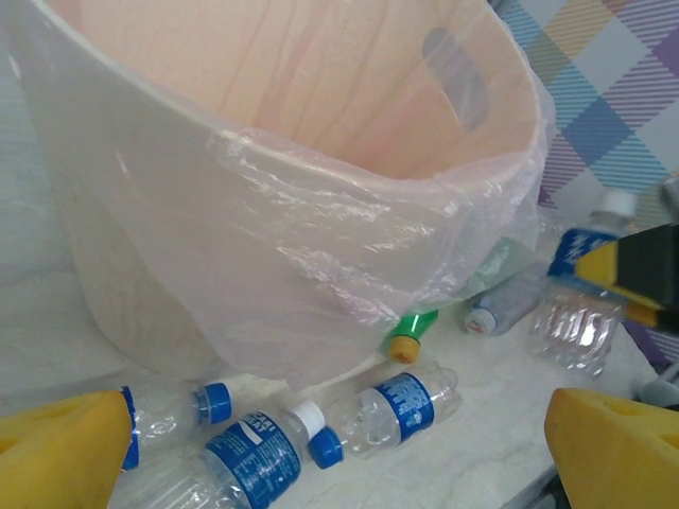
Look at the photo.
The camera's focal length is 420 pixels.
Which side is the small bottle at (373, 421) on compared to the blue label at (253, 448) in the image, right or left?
Right.

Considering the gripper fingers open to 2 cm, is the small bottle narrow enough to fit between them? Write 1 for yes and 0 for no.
0

